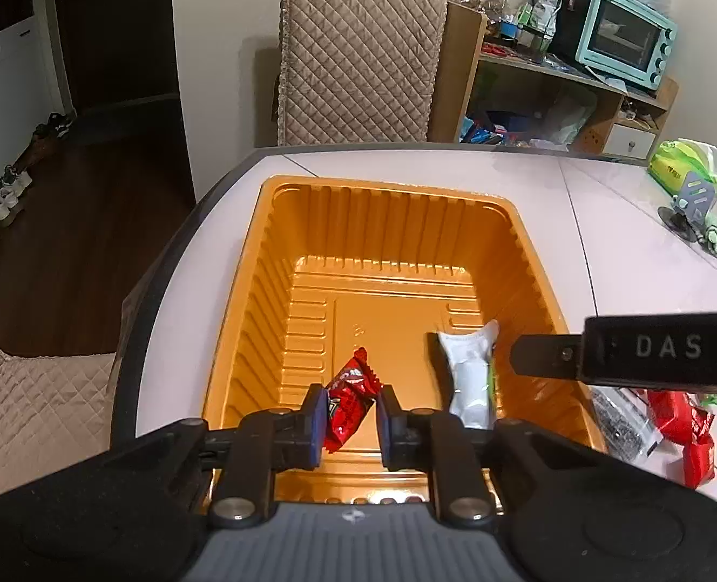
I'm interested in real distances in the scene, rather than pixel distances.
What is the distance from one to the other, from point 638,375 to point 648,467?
24.3cm

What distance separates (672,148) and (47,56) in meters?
3.16

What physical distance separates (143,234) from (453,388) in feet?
4.95

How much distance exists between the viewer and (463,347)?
0.920 feet

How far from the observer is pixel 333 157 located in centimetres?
48.7

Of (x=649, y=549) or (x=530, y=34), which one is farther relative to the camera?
(x=530, y=34)

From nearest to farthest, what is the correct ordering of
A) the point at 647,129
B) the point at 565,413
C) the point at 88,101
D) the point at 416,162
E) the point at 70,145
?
1. the point at 565,413
2. the point at 416,162
3. the point at 647,129
4. the point at 70,145
5. the point at 88,101

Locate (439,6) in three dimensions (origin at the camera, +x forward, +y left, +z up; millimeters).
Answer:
(865, -220, 764)

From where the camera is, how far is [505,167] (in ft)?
1.72

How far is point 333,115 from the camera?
1033 millimetres

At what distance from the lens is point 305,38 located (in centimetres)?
86.6

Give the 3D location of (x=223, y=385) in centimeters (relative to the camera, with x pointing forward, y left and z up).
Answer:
(19.3, 6.8, -4.8)

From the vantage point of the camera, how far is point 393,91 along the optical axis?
1.02 metres

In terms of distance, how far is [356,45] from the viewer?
2.990ft

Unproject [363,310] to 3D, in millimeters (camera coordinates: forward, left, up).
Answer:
(321, -4, -15)

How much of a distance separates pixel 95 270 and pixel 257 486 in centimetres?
156.6

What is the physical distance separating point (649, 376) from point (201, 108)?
1.39 meters

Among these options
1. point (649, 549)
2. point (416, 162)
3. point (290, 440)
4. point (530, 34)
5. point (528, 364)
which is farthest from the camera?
point (530, 34)

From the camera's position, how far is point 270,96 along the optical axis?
119.8 cm

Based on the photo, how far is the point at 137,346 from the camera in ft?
0.90

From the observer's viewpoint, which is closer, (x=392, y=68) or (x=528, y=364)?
(x=528, y=364)

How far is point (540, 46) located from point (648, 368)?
117.5 centimetres

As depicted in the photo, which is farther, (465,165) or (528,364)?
(465,165)
